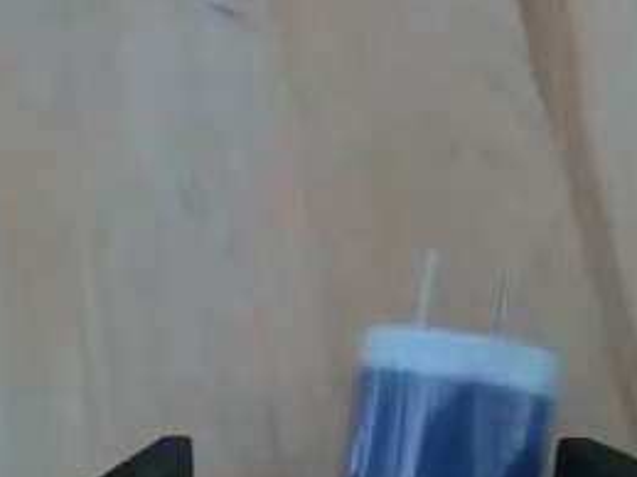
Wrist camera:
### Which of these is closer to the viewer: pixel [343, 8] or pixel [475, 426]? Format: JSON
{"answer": "pixel [475, 426]"}

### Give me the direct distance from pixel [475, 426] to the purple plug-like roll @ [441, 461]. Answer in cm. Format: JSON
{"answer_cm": 0.7}

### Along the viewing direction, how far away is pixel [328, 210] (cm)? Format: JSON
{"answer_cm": 15.2}

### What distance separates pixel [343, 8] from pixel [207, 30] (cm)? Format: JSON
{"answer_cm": 2.8}

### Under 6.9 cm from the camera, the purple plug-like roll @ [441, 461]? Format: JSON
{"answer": false}

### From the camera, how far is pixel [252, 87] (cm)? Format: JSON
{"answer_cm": 16.3}

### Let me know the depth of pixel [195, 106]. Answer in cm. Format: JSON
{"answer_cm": 16.3}

